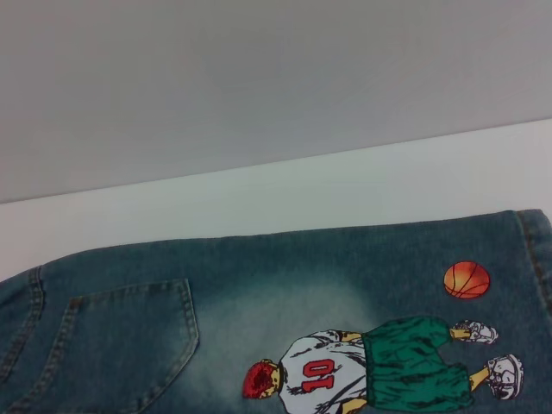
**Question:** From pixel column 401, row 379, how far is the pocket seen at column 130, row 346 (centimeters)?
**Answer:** It's about 19.6 cm.

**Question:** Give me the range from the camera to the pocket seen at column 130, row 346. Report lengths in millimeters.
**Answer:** About 376 mm.

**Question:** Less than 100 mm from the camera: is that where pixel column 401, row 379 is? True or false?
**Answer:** False.

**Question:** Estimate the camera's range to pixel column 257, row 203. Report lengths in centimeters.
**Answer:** It's about 46.1 cm away.

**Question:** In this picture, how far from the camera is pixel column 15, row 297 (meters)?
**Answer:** Estimated at 0.458 m.

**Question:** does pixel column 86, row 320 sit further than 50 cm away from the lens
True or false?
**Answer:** False.

